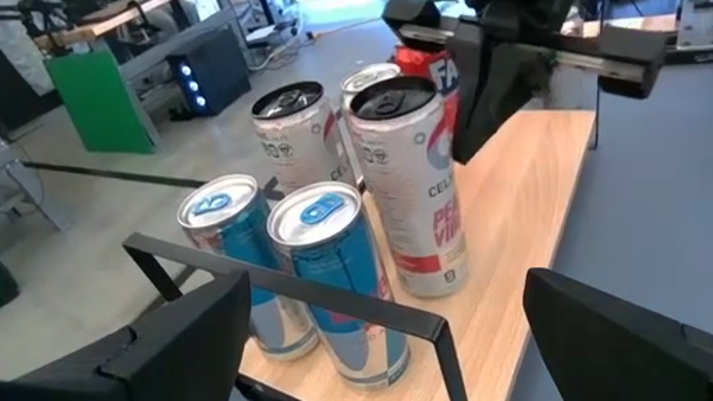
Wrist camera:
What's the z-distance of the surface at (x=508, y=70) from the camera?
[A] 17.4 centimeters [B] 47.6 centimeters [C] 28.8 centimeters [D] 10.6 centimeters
C
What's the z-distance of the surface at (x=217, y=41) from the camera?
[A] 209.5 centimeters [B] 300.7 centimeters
B
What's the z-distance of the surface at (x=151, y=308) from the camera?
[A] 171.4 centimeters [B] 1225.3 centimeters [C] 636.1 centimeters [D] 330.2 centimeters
A
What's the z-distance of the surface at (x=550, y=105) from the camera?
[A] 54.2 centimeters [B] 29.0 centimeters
A
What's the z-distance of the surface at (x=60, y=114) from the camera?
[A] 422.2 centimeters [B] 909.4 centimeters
A
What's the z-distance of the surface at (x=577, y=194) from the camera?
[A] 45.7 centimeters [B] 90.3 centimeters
A
